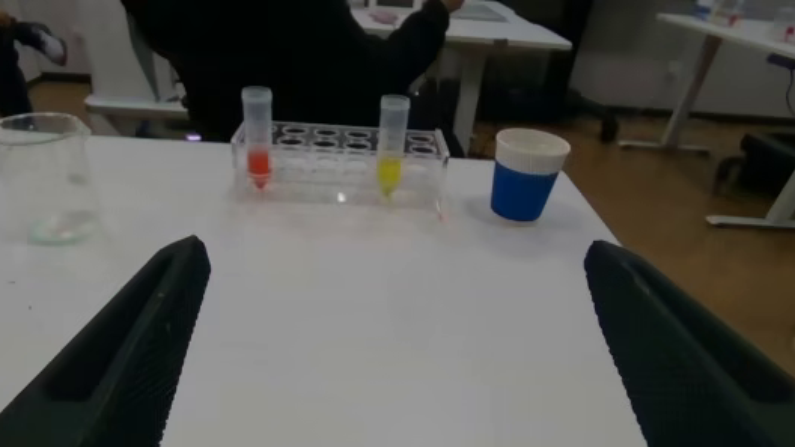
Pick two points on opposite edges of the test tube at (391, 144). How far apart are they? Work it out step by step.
True size ≈ 11.4 cm
Opposite edges: (388, 198), (395, 96)
Size in pixels = sqrt((395 - 388)^2 + (198 - 96)^2) = 102 px
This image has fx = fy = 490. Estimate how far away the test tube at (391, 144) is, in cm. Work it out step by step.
Distance from the camera = focal length * true size / size in pixels = 490 * 11.4 / 102 = 54.8 cm
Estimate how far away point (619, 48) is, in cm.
313.2
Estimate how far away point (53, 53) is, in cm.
201.1
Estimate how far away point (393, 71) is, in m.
1.06
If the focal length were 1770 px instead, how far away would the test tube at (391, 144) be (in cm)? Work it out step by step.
Distance from the camera = focal length * true size / size in pixels = 1770 * 11.4 / 102 = 197.8 cm
